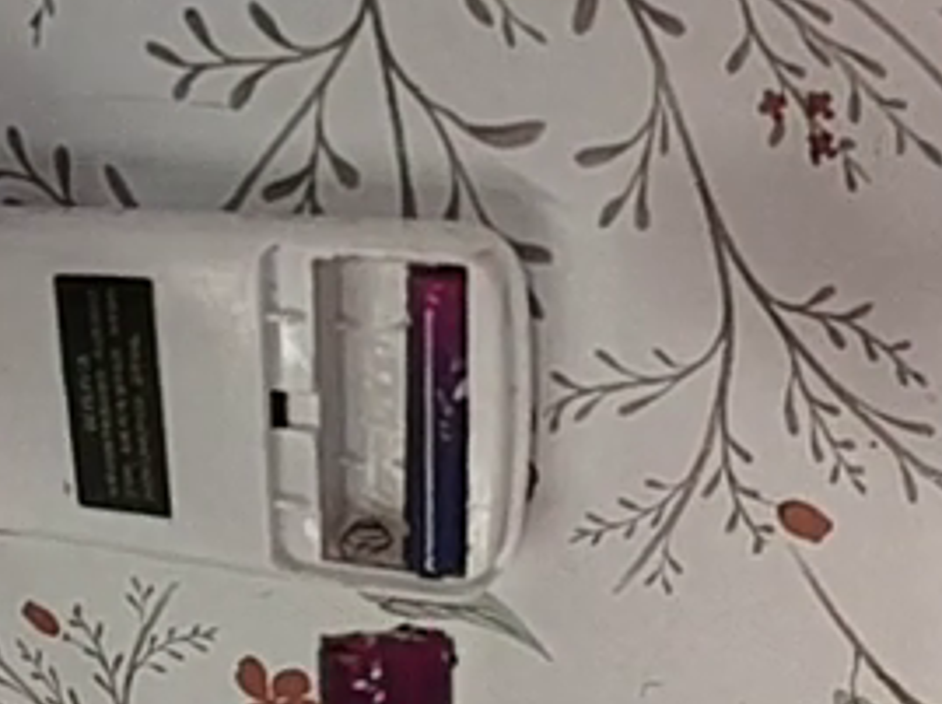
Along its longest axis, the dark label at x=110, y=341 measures 4cm.
